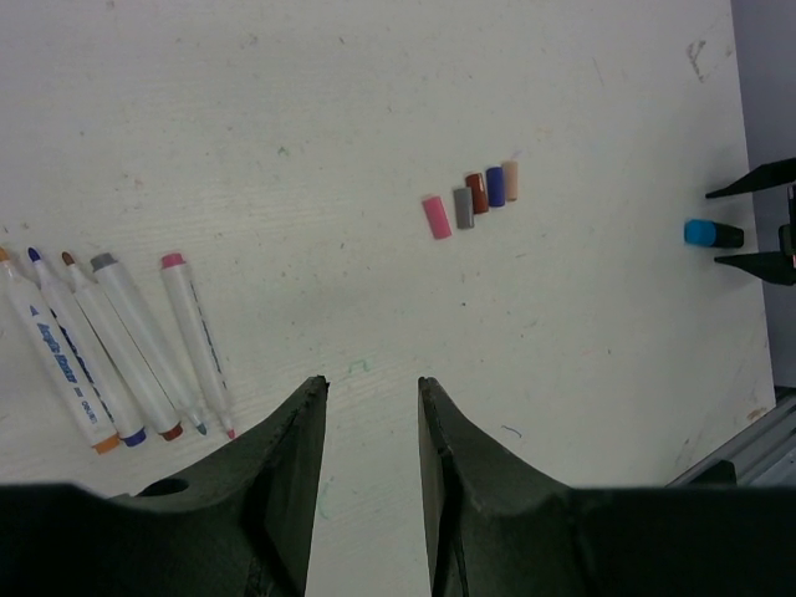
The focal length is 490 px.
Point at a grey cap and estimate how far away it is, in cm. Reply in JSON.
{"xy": [463, 195], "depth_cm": 36.4}
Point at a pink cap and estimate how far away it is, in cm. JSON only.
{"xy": [435, 210], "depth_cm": 35.1}
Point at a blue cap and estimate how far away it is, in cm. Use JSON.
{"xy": [700, 230], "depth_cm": 51.3}
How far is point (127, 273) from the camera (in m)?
0.260
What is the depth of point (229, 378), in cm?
28.8
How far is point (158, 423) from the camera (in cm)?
26.0
